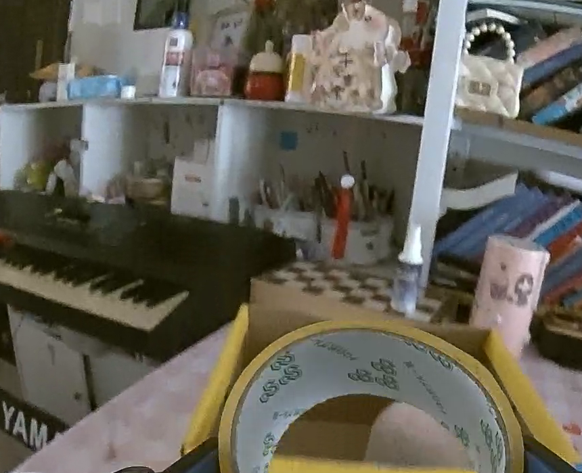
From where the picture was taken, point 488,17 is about 0.680 m away.
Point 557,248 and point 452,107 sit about 0.294 m from each other.
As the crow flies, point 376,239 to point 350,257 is 0.068 m.
